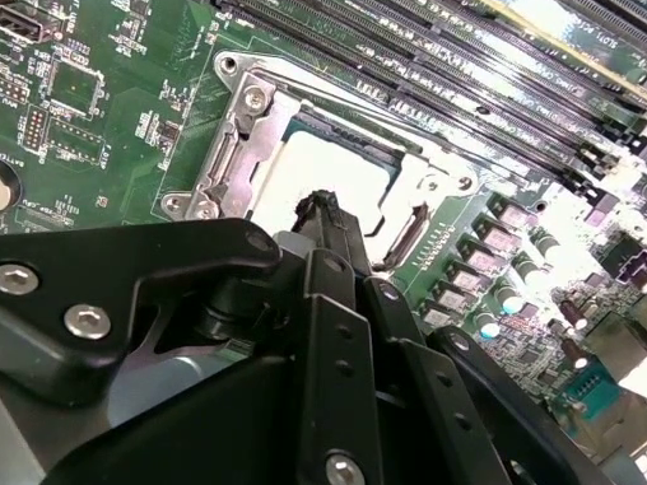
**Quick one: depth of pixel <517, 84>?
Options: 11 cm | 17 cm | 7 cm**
17 cm

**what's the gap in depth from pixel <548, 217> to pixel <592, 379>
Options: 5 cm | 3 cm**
3 cm

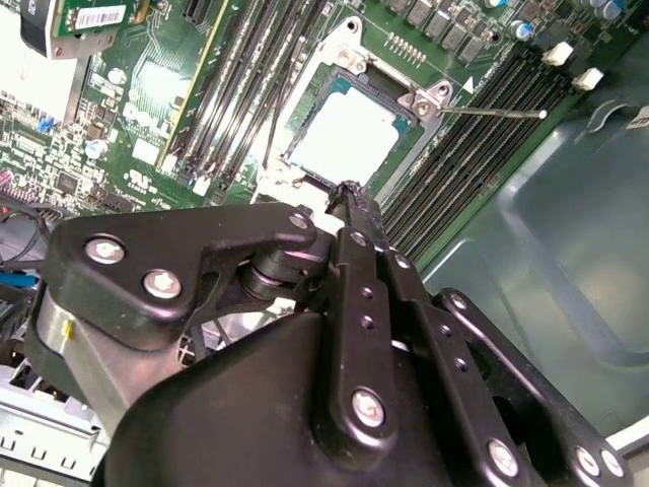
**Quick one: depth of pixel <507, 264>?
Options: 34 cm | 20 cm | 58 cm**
20 cm

